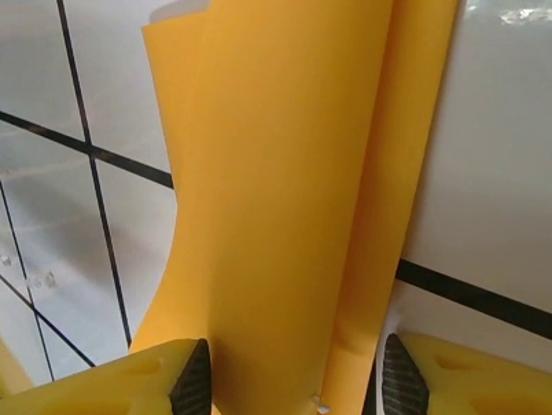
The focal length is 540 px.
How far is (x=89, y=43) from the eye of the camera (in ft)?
0.451

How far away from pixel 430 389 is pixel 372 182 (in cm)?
2.9

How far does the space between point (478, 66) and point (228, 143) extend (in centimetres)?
3.7

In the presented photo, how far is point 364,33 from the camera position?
67mm

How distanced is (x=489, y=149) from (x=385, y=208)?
18 millimetres

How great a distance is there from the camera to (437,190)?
3.04 inches

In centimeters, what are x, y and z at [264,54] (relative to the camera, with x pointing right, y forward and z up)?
(-0.2, 7.2, 2.1)

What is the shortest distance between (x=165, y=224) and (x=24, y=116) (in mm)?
87

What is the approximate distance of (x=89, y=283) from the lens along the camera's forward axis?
0.648ft

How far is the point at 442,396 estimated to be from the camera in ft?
0.228

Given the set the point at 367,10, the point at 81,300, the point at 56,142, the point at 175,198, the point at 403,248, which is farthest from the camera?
the point at 81,300

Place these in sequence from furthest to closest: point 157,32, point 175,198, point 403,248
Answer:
point 175,198 > point 157,32 > point 403,248

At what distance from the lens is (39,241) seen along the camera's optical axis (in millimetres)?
225

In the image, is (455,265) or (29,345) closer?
(455,265)

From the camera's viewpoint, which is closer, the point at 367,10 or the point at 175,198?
the point at 367,10

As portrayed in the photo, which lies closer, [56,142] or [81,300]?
[56,142]

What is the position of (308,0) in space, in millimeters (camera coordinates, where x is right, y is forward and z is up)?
(4, 66, 26)

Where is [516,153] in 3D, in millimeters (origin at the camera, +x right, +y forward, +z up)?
(30, 67, 7)

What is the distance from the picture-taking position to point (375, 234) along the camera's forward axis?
0.084m

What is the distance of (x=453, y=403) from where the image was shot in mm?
68

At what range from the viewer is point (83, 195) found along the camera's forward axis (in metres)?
0.175

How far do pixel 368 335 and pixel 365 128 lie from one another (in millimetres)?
37
